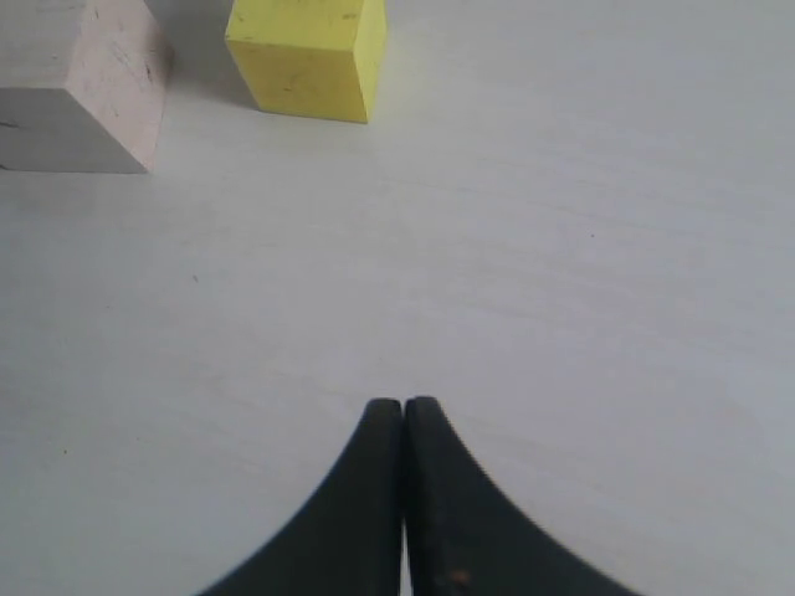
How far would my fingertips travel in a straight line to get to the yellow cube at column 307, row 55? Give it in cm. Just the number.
21.2

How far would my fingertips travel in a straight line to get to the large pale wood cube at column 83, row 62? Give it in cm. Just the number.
23.4

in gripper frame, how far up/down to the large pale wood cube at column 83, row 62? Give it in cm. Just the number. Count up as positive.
6.6

